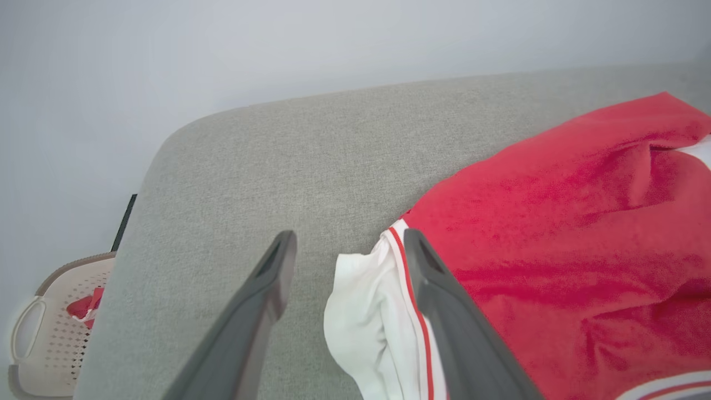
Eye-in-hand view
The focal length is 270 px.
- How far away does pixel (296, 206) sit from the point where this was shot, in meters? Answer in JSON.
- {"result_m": 0.26}
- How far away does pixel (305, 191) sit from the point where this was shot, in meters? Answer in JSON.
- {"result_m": 0.27}
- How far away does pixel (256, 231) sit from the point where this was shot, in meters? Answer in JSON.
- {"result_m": 0.25}
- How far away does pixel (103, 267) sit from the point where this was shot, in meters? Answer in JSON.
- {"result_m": 0.53}
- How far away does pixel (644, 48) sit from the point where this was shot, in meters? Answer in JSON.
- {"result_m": 0.50}
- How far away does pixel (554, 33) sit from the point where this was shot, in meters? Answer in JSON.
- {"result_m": 0.46}
